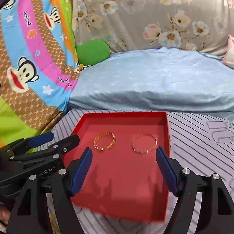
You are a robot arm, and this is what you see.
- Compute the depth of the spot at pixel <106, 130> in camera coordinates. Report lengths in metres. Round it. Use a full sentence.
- The z-distance from the camera to the spot at pixel <106, 130> is 0.32 metres.
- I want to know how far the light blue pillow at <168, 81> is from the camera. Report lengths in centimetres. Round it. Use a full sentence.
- The light blue pillow at <168, 81> appears at a camera distance of 41 centimetres.
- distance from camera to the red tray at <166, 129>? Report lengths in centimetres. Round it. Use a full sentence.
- From the lens, the red tray at <166, 129> is about 23 centimetres away.
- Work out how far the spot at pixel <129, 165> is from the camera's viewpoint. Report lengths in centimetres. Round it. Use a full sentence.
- Looking through the camera, the spot at pixel <129, 165> is about 23 centimetres away.
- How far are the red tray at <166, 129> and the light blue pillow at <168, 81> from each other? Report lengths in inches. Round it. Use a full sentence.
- Measured point to point, the red tray at <166, 129> and the light blue pillow at <168, 81> are 11 inches apart.
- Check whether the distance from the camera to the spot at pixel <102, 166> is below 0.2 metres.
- no
